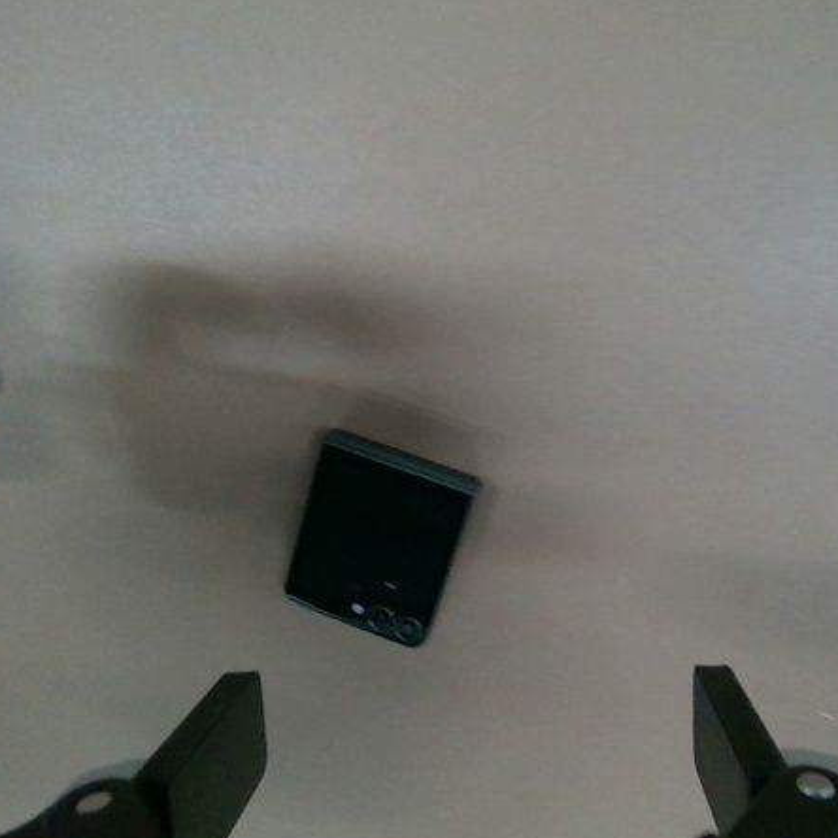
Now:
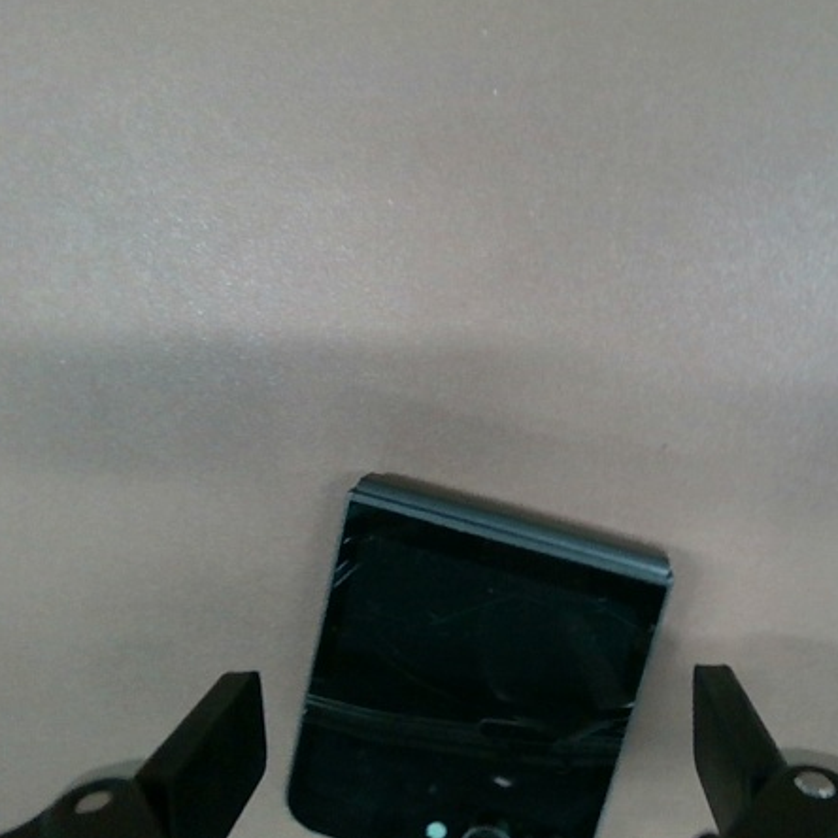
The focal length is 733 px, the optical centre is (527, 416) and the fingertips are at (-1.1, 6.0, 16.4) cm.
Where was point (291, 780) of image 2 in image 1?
[287, 579]
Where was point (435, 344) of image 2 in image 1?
[385, 371]
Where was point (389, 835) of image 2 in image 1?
[334, 606]
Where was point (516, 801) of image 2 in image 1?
[397, 595]
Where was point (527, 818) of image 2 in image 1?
[402, 604]
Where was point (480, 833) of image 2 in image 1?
[378, 609]
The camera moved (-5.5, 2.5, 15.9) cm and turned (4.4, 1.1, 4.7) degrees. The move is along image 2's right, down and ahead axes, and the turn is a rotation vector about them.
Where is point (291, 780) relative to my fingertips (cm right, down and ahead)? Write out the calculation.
In image 1: (287, 579)
Lens distortion: small
Without the rotation = (287, 579) rotated by (-4.4, -1.1, -4.7) degrees = (283, 661)
Parallax in y = 661 - 780 = -119 px
Pixels from centre = 661 - 416 = 245 px
Depth = (focal length * move down - pixels from centre * move ahead) / parallax = (733 * 2.5 - 245 * 15.9) / (-119) = (1832.5 - 3895.5) / (-119) = -2063 / (-119) = 17.3 cm
Right of the camera = (x - centre x) * depth / focal length = (291 - 527) * 17.3 / 733 = -5.6 cm
Down from the camera = (y - centre y) * depth / focal length = (780 - 416) * 17.3 / 733 = 8.6 cm
From the fingertips = (right, down, depth) - fingertips = (-5.6, 8.6, 17.3) - (-1.1, 6.0, 16.4) = (-4.5, 2.6, 0.9) cm
If I closed now, would that point be between the fingertips? no
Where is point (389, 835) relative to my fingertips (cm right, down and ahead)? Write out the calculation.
In image 1: (334, 606)
Lens distortion: small
Without the rotation = (334, 606) rotated by (-4.4, -1.1, -4.7) degrees = (333, 685)
Parallax in y = 685 - 835 = -150 px
Pixels from centre = 685 - 416 = 269 px
Depth = (focal length * move down - pixels from centre * move ahead) / parallax = (733 * 2.5 - 269 * 15.9) / (-150) = (1832.5 - 4277.1) / (-150) = -2444.6 / (-150) = 16.3 cm
Right of the camera = (x - centre x) * depth / focal length = (389 - 527) * 16.3 / 733 = -3.1 cm
Down from the camera = (y - centre y) * depth / focal length = (835 - 416) * 16.3 / 733 = 9.3 cm
From the fingertips = (right, down, depth) - fingertips = (-3.1, 9.3, 16.3) - (-1.1, 6.0, 16.4) = (-2.0, 3.3, -0.1) cm
If I closed now, would that point be between the fingertips? no
